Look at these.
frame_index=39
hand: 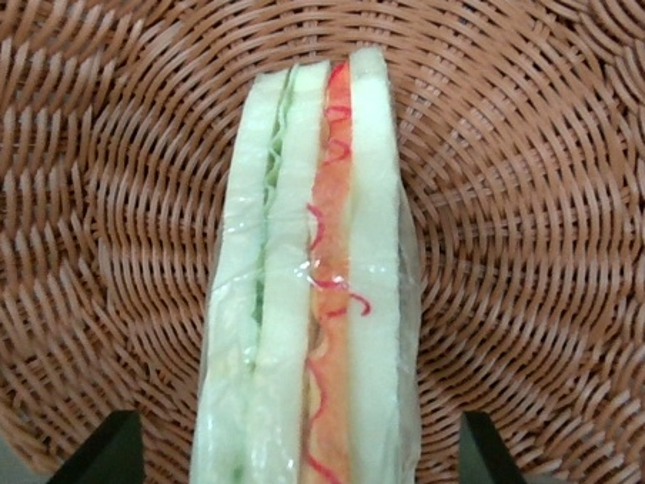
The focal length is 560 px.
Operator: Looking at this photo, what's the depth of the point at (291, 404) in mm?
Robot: 127 mm.
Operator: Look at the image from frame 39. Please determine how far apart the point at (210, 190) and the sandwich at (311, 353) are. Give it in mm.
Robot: 107 mm.
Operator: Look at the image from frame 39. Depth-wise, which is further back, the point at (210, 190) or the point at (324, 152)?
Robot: The point at (210, 190).
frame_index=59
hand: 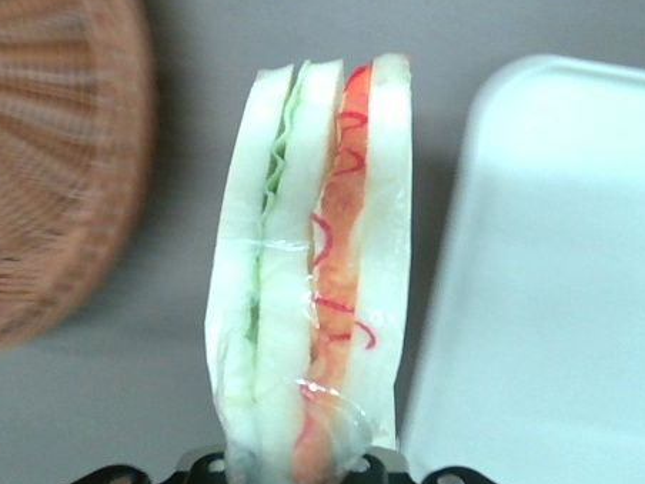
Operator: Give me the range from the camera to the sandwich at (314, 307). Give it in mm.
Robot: 126 mm.
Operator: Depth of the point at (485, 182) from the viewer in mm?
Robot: 278 mm.
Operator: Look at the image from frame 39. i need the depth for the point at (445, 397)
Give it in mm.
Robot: 225 mm.
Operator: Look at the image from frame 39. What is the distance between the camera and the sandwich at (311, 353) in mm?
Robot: 132 mm.
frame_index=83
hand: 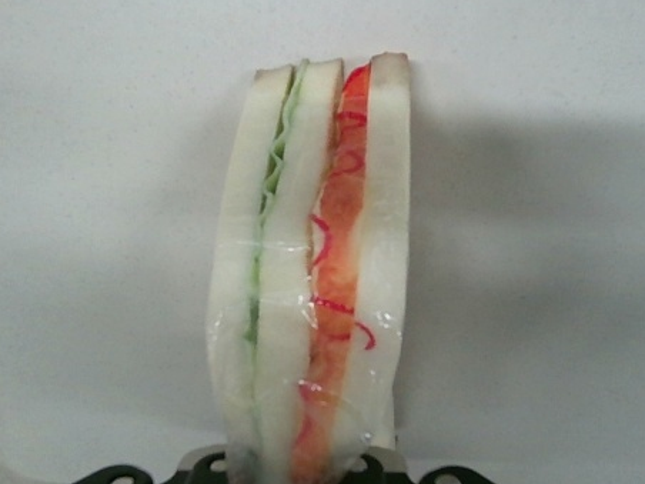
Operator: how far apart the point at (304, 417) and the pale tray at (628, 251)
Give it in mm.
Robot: 131 mm.
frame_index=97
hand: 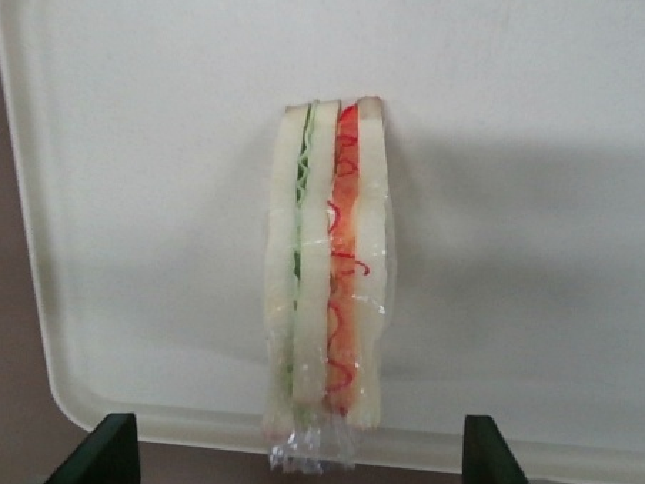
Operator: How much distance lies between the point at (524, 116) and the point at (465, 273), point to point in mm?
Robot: 83 mm.
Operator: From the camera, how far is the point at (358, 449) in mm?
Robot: 327 mm.
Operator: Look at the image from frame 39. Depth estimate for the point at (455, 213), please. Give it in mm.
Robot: 205 mm.
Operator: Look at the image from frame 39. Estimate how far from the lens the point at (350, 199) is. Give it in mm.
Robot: 150 mm.
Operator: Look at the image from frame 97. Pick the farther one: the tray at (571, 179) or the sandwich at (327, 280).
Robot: The tray.
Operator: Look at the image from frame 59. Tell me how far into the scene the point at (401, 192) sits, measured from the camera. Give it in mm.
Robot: 137 mm.
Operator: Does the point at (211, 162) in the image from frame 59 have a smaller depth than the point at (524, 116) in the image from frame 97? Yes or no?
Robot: No.
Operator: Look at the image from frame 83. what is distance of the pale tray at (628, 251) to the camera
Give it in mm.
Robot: 182 mm.
